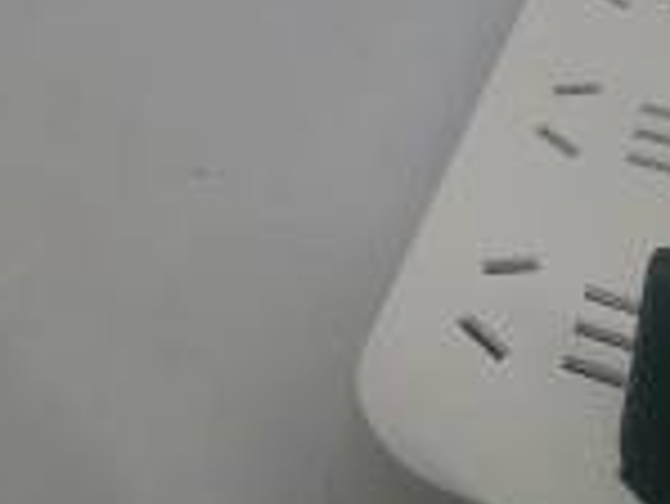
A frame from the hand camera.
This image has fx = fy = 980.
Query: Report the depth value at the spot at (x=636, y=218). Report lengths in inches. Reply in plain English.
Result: Looks like 6.0 in.
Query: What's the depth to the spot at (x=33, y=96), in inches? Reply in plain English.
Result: It's about 8.2 in away.
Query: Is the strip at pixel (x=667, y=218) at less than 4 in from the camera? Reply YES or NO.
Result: NO.
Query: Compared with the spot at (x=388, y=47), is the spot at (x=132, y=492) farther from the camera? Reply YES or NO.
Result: NO.
